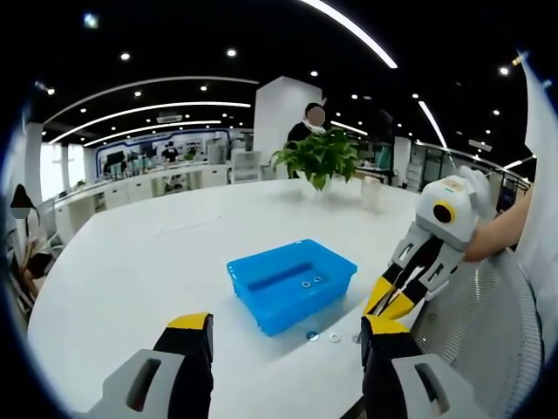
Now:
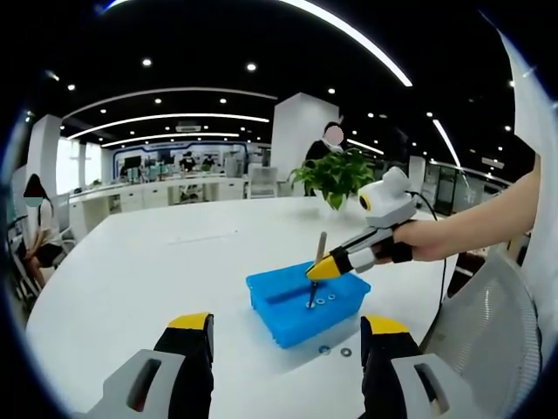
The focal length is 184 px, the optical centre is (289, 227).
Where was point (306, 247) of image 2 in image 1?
[290, 229]
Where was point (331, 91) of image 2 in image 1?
[314, 73]
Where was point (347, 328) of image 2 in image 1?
[335, 312]
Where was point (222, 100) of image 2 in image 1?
[203, 88]
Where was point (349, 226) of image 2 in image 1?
[333, 206]
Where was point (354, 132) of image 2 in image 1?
[338, 114]
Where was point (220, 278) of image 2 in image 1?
[203, 266]
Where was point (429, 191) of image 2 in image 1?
[415, 171]
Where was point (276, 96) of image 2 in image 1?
[258, 80]
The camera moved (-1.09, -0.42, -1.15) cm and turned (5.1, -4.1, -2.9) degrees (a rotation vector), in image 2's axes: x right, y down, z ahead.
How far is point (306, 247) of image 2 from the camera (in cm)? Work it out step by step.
Same point in image 1: (290, 229)
Lens distortion: small
With the camera's turn undone = (290, 229) rotated by (-5.1, 4.1, 2.9) degrees = (303, 246)
Disparity in x = 303 - 306 = -3 px, too small to triangulate
Depth by eye: about 53.3 cm
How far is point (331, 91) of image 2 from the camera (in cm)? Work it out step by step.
Same point in image 1: (314, 73)
Lens distortion: too large to triangulate
Depth by eye: about 259.2 cm
